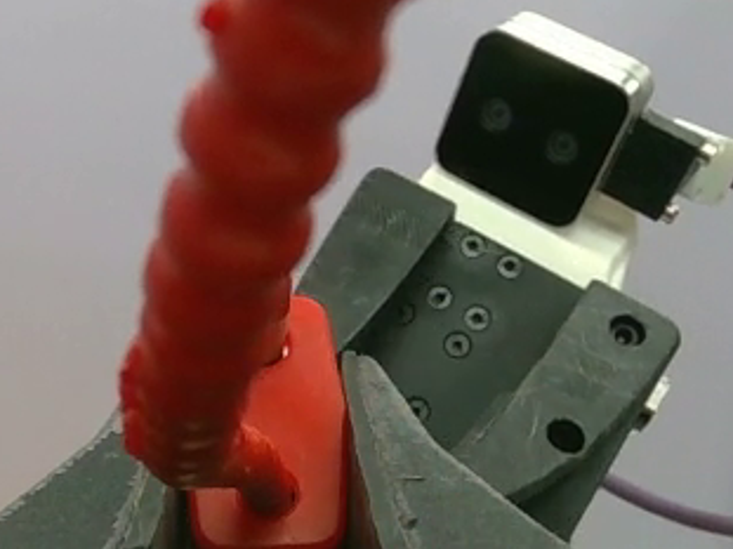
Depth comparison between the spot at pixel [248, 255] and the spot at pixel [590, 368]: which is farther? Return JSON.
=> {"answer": "spot at pixel [590, 368]"}
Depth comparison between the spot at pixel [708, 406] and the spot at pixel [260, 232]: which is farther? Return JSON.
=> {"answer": "spot at pixel [708, 406]"}
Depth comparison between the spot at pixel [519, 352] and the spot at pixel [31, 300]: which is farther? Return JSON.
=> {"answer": "spot at pixel [31, 300]"}
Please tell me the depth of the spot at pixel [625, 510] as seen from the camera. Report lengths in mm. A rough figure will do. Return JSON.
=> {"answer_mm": 810}
